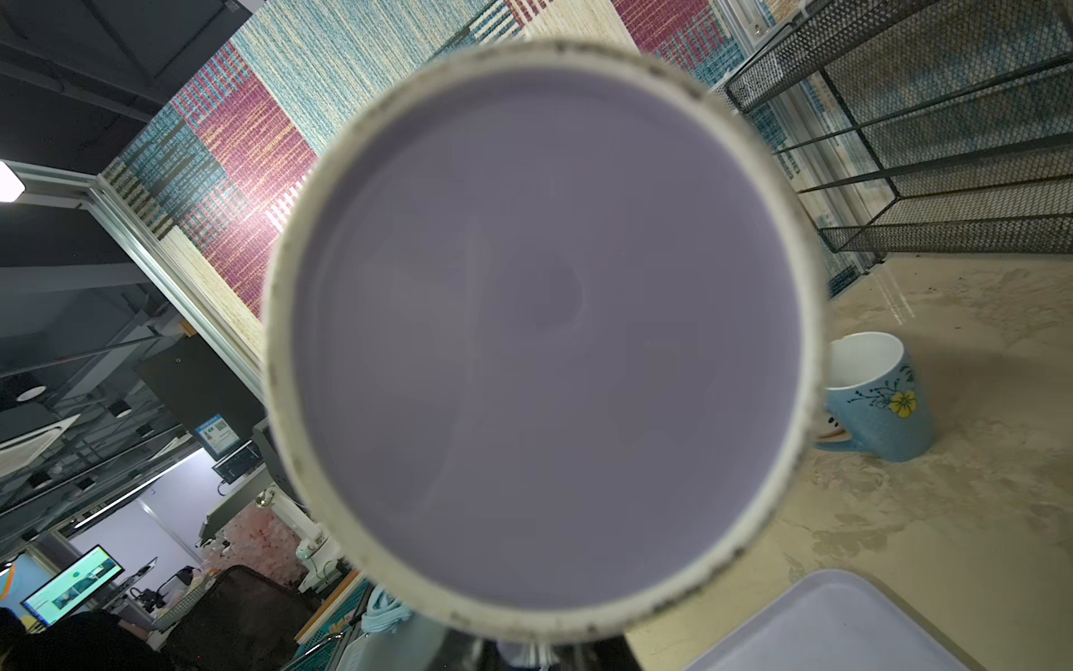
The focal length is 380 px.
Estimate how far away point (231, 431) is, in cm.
78.7
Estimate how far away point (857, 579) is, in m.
0.314
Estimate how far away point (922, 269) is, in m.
0.559
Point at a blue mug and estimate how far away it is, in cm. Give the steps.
Pixel: (877, 420)
Opposite edges: (871, 453), (890, 334)
Apparent size = √((890 − 871)² + (453 − 334)²) = 121 px
True size ≈ 11.2 cm
Distance from the camera = focal length × true size / apparent size = 380 × 11.2 / 121 = 35.2 cm
